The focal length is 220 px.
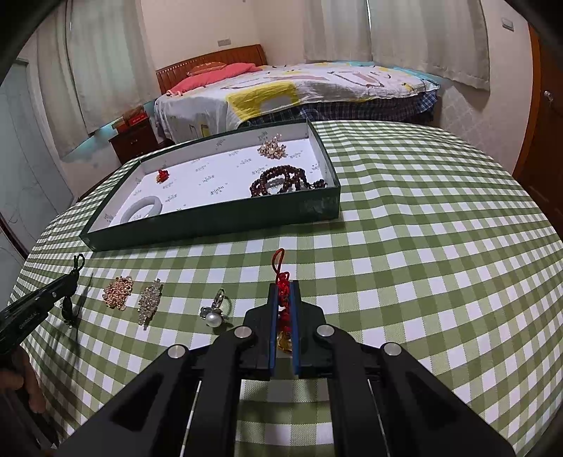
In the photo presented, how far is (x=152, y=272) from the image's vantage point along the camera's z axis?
0.585ft

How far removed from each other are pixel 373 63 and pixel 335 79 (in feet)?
3.393

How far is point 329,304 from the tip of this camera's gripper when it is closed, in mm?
32

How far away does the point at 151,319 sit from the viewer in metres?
0.144

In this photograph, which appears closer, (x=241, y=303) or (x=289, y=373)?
(x=289, y=373)

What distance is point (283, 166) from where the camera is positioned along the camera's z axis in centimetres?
23.4

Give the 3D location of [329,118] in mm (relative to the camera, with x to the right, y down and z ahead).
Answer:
(156, -404, 654)

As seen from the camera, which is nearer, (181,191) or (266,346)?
(266,346)

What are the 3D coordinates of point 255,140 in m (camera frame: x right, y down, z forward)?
(-0.048, -0.158, 0.331)

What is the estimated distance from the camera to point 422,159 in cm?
25.5

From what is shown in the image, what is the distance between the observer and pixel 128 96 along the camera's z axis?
56.79 inches

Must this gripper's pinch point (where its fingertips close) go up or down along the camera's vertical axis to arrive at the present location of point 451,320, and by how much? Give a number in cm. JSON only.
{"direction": "down", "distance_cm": 2.2}

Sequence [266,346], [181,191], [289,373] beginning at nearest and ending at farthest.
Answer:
[266,346] < [289,373] < [181,191]

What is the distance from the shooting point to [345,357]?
60mm

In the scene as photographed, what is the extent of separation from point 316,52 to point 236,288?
2212 mm

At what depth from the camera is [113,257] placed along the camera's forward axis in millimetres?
203

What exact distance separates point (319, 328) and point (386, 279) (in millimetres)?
92

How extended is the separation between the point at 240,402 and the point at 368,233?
0.161 m

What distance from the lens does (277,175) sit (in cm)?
23.6

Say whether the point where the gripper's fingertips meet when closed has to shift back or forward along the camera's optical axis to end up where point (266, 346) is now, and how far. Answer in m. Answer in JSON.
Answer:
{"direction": "back", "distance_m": 0.058}

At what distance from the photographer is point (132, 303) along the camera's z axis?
15.6cm

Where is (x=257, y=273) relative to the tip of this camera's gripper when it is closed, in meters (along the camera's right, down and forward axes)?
(-0.022, -0.008, 0.035)

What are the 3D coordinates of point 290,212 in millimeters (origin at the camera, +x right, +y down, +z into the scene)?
(5, -21, 184)

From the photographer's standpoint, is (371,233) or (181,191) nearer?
(371,233)

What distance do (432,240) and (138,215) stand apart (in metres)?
0.350

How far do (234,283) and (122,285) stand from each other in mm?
124

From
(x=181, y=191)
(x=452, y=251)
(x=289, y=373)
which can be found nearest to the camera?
(x=289, y=373)
